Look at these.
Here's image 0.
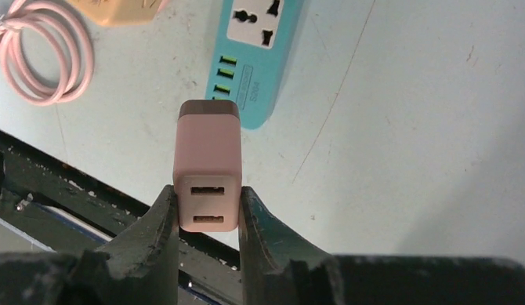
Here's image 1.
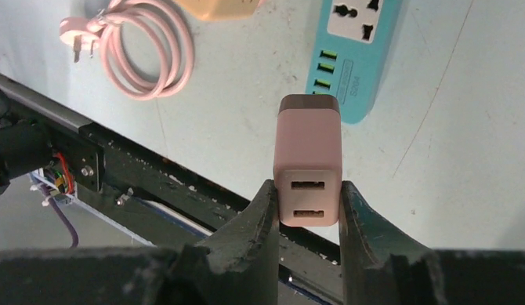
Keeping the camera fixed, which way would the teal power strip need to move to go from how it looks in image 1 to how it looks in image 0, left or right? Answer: left
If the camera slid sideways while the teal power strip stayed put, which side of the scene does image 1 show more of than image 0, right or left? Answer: left
